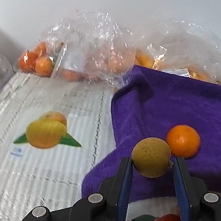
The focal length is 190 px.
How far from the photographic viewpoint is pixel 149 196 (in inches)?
6.92

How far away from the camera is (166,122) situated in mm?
269

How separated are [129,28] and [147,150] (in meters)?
0.347

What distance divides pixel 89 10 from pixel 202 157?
374 mm

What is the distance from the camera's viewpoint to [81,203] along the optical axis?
3.01 inches

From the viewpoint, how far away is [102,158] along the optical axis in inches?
8.43

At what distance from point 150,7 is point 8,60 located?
16.06 inches

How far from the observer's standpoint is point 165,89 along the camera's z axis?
0.327 meters

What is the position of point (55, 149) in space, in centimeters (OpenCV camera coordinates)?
(-6.8, 4.5, 21.8)

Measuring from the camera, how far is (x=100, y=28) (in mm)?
321

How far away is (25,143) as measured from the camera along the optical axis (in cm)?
21.7

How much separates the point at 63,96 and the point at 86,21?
14.4 cm

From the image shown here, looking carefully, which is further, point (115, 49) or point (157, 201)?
point (115, 49)

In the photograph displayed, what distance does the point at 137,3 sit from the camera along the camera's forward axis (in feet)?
1.190

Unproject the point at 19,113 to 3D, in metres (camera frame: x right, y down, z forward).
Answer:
(-0.135, 0.004, 0.254)

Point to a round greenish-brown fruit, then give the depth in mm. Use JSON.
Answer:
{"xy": [151, 158], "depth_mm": 113}

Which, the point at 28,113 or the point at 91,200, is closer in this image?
the point at 91,200

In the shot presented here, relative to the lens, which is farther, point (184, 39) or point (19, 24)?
point (19, 24)
